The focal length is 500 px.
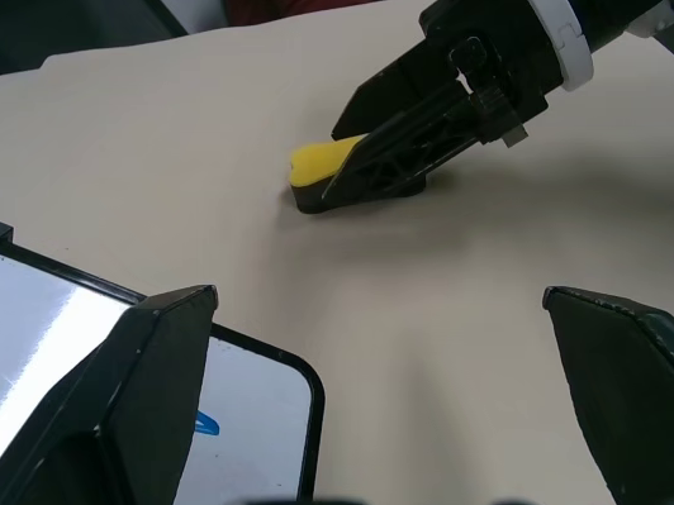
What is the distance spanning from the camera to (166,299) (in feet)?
0.286

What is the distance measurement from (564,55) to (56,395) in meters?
0.192

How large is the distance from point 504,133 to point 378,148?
1.99 inches

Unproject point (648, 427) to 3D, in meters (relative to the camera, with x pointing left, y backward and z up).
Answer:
(-0.044, -0.070, -0.025)

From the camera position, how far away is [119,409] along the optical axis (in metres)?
0.061

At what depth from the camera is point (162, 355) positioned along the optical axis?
7.3 centimetres

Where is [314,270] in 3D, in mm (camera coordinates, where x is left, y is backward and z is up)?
(10, -227, -8)

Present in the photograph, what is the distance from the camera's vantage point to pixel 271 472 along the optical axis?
120 millimetres

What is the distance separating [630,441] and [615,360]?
0.012 meters

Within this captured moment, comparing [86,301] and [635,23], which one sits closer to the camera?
[86,301]

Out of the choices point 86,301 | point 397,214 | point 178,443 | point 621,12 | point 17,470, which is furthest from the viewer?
point 397,214

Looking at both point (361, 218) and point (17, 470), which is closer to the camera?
point (17, 470)

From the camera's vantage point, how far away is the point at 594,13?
180mm

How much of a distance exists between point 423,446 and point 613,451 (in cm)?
9.0

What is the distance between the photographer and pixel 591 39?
185mm

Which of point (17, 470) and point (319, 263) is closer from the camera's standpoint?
point (17, 470)

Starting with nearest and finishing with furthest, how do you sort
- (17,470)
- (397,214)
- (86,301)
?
(17,470)
(86,301)
(397,214)

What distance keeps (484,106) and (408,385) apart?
0.108 meters

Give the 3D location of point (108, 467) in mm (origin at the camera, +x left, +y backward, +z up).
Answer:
(27, -60, -26)

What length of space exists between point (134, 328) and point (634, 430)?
2.94 inches

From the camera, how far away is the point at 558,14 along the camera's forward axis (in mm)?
176

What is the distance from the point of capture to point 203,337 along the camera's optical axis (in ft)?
0.315

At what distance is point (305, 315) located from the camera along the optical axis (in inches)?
8.23
